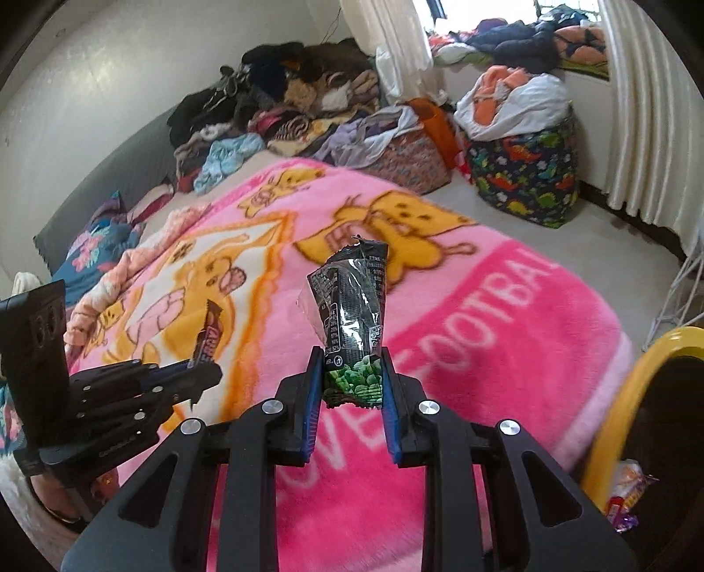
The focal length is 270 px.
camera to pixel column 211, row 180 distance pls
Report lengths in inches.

40.0

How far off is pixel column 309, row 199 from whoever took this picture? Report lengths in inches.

18.3

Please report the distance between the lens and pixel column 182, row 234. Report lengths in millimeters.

660

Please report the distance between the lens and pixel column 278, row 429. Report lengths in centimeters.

7.1

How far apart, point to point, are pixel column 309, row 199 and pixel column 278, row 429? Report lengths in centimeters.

44.6

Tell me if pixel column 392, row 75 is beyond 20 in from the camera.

Yes

